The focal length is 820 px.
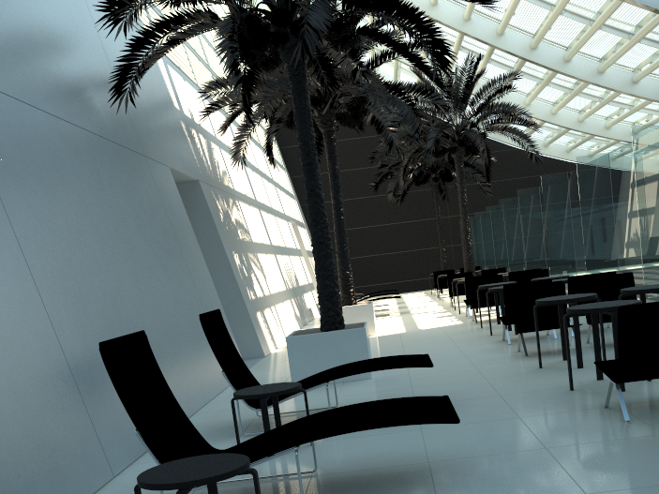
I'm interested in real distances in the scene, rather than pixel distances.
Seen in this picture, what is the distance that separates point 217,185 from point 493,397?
32.7 feet

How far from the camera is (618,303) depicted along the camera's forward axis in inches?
292

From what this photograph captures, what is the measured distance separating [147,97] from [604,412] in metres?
9.10

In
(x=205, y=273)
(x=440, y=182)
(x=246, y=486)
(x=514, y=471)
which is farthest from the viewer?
(x=440, y=182)

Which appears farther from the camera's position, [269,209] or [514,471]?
[269,209]

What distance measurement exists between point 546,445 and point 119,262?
4.94 meters

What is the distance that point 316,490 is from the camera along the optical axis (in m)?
5.16

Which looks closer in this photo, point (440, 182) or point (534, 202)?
point (534, 202)

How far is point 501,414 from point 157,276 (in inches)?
186

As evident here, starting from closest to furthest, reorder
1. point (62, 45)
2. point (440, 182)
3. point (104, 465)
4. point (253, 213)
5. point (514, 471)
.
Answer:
point (514, 471) → point (104, 465) → point (62, 45) → point (253, 213) → point (440, 182)

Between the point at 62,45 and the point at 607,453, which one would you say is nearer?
the point at 607,453

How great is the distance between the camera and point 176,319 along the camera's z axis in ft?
32.4

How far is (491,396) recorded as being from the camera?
7736 mm

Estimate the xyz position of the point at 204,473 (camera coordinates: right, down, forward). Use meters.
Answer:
(-0.60, 1.09, 3.86)

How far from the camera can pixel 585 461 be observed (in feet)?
16.3

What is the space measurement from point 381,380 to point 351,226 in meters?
25.6

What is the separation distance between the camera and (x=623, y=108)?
2531 centimetres

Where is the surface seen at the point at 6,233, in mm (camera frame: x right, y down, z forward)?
(-2375, -77, 6276)

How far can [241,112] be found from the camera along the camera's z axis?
17131 mm

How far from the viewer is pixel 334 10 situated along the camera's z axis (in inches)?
409

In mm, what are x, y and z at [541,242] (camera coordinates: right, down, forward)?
(4755, -106, 18283)

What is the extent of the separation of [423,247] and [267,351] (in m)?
20.9

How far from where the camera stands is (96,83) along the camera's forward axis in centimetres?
1046
